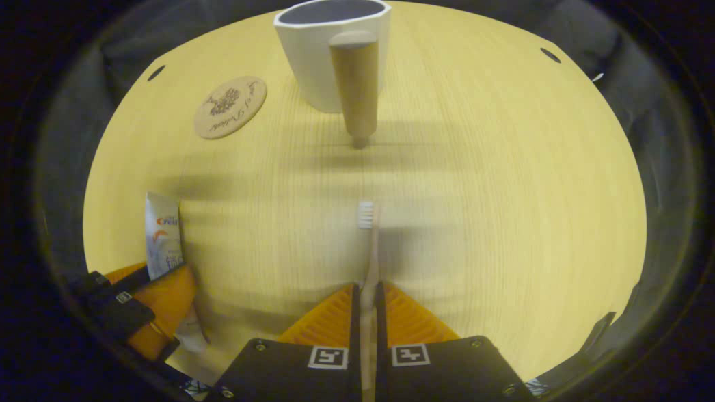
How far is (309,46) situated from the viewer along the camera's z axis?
109mm

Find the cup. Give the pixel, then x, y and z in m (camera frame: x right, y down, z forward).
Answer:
(322, 48), at (-0.022, -0.109, 0.110)

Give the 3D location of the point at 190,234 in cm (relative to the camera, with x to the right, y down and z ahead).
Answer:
(-15.9, 3.4, 16.8)

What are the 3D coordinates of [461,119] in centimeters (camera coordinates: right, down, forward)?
(9.6, -8.6, 18.1)

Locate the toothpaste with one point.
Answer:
(163, 235)

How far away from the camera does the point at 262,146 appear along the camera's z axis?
186mm

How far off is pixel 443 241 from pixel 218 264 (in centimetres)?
18.6

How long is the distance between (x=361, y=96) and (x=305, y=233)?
0.113 metres

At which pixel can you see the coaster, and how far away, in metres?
(230, 107), 0.199 metres

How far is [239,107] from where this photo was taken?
0.650ft

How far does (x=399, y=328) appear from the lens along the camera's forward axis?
9.0 cm

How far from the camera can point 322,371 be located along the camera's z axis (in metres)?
0.057

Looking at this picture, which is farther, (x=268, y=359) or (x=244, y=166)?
(x=244, y=166)

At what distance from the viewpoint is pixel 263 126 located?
19.1 centimetres

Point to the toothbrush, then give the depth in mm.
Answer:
[373,259], 154 mm

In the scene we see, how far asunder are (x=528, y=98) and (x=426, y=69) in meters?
0.133

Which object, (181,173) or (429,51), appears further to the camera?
(429,51)

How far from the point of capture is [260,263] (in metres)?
0.159

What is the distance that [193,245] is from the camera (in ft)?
0.543

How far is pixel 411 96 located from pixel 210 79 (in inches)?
10.67

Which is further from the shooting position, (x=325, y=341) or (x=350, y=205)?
(x=350, y=205)
